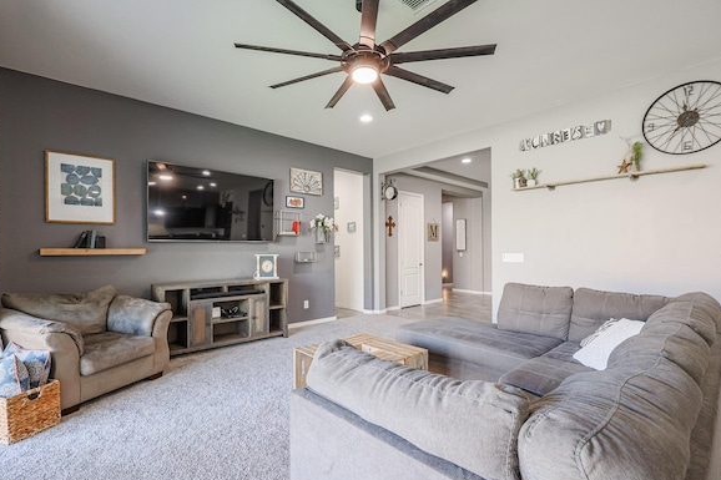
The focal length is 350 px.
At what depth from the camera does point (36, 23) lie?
247 cm

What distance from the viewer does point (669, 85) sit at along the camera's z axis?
3.40 m

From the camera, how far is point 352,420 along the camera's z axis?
38.5 inches

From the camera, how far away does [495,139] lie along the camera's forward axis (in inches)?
183

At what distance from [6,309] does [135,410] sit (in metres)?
1.35

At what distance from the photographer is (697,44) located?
293cm

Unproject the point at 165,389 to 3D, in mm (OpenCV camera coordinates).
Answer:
(-1598, 1223, 2759)

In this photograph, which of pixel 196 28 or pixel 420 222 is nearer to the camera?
pixel 196 28

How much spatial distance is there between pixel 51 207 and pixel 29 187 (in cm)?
24

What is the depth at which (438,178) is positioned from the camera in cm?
737

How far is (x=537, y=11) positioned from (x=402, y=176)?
4400mm

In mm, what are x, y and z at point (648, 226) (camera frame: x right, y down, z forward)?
(2844, -133, 3520)

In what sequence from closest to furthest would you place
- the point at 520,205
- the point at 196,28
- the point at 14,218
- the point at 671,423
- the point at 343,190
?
1. the point at 671,423
2. the point at 196,28
3. the point at 14,218
4. the point at 520,205
5. the point at 343,190

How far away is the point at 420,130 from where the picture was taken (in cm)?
485

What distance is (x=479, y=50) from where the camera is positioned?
214 cm

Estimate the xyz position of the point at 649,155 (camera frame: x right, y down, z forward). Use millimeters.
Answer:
(2854, -838, 3529)

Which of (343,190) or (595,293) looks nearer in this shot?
(595,293)

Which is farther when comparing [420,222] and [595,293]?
[420,222]

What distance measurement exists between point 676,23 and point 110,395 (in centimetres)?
509

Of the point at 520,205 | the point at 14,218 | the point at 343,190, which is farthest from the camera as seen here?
the point at 343,190

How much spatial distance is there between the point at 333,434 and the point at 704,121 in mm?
4237

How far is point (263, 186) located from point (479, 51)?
3283 millimetres

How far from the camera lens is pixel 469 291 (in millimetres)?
9103
